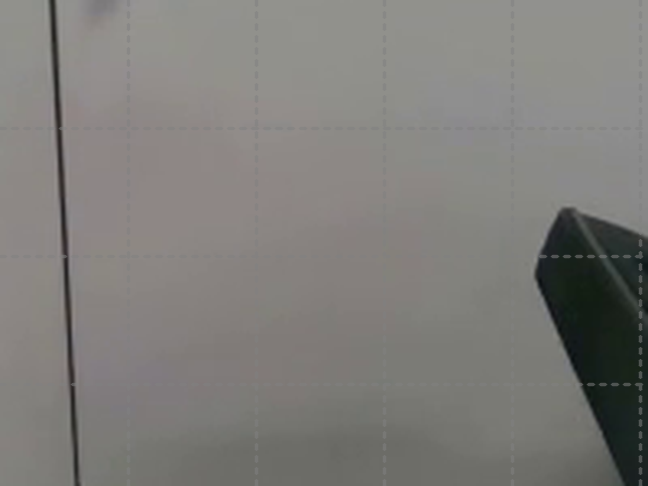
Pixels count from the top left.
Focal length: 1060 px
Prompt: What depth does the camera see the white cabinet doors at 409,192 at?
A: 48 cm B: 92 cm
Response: A

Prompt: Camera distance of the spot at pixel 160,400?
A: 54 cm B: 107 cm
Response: A

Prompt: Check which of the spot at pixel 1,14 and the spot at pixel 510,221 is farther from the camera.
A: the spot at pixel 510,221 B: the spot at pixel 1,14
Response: A

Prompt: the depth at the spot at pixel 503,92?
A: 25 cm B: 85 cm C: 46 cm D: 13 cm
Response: C

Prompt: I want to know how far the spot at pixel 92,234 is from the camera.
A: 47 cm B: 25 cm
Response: A

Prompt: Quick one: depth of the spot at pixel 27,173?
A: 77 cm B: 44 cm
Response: B

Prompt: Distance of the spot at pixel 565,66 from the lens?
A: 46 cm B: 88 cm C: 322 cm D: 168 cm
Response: A

